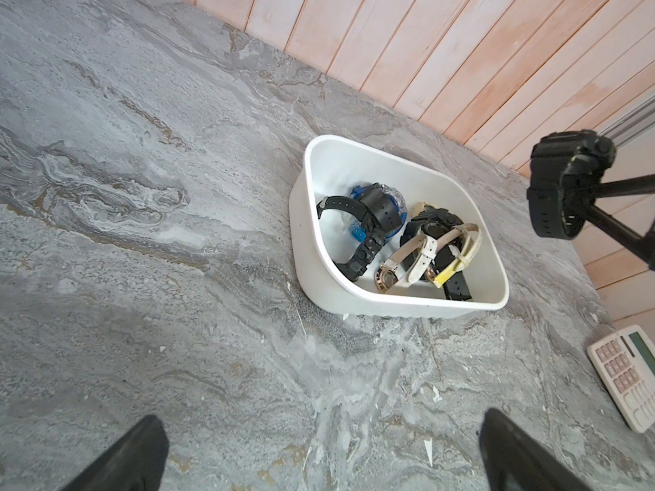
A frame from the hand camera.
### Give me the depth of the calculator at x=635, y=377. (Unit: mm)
It's roughly 493 millimetres from the lens.

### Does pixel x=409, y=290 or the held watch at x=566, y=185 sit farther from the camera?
The farther one is pixel x=409, y=290.

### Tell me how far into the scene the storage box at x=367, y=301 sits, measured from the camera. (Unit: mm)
Close to 244 millimetres.

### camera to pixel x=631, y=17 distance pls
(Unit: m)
I'd estimate 0.515 metres.

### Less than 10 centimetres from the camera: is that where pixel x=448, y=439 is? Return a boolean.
False

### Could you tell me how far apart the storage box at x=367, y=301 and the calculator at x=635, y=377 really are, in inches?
Straight line: 20.7 inches.

